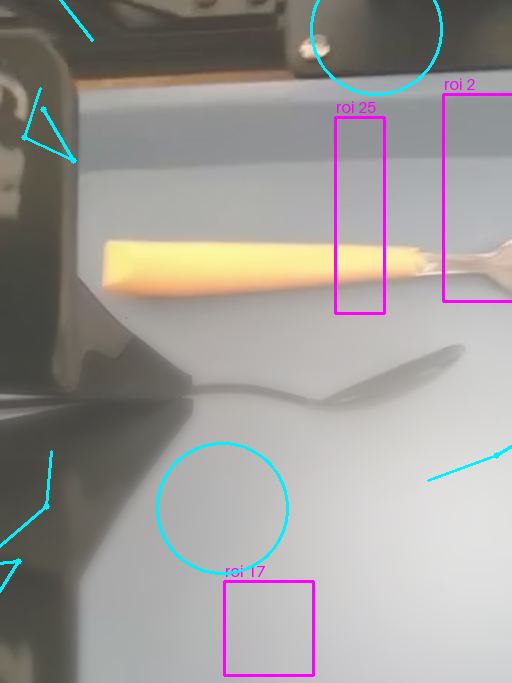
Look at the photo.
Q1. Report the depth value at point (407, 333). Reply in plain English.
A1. Estimated at 15.8 cm.

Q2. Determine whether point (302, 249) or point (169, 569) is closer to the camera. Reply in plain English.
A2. The closer one is point (169, 569).

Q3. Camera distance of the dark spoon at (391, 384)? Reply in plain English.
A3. Somewhere near 15.3 cm.

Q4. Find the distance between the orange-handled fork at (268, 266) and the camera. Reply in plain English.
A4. I'd estimate 16.0 cm.

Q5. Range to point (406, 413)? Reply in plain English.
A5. The depth is 15.0 cm.

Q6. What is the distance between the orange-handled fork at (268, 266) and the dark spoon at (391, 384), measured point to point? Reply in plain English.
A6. ~5.8 cm

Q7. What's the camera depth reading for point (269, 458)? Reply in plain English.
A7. Looks like 14.8 cm.

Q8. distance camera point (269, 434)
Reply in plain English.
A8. Somewhere near 15.0 cm.

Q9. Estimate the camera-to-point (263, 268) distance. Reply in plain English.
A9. Depth: 16.0 cm.

